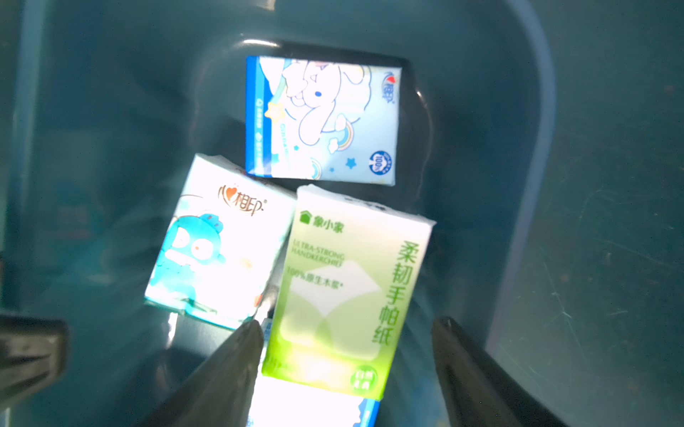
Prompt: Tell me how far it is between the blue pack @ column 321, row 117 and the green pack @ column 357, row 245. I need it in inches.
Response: roughly 2.3 inches

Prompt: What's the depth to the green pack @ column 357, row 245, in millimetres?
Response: roughly 88 millimetres

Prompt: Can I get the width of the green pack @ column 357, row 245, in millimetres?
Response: roughly 48 millimetres

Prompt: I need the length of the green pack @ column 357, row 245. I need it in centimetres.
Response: roughly 6.8 centimetres

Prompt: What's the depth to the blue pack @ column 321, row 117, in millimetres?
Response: roughly 110 millimetres

